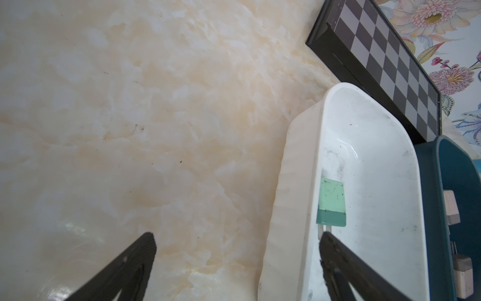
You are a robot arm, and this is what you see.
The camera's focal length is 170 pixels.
The approach-axis offset between the TCP and the scuffed white tub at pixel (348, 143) is 0.154 m.
The side of the gripper that the scuffed white tub is on is the right.
